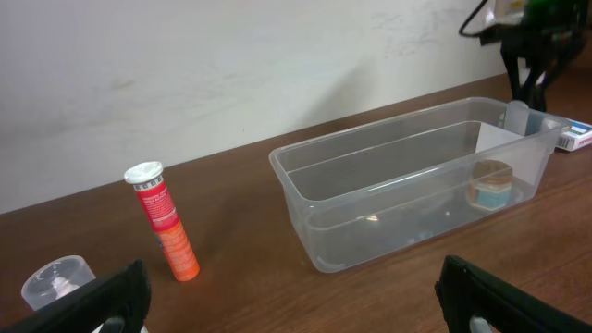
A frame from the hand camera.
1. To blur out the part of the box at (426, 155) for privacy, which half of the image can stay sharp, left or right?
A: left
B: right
A
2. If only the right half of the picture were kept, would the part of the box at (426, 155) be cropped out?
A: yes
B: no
B
